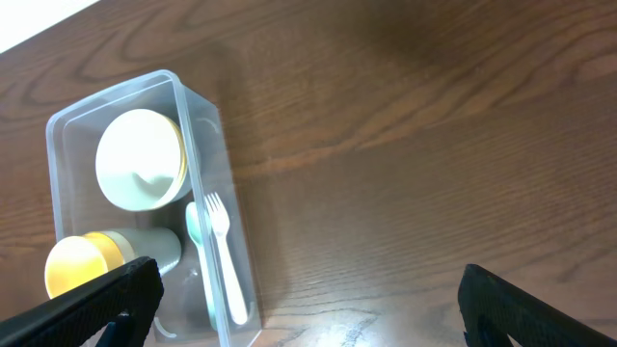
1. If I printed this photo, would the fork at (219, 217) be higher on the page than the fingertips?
yes
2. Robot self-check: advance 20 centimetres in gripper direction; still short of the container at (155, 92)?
yes
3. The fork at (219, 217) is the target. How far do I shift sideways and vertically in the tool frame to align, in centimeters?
11.0 centimetres to the left, 14.2 centimetres down
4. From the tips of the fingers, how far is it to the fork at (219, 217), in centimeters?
about 31.6 centimetres
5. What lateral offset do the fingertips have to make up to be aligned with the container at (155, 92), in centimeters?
16.3 centimetres to the left
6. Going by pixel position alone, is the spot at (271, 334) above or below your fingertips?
below
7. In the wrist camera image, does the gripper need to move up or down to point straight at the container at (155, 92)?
up
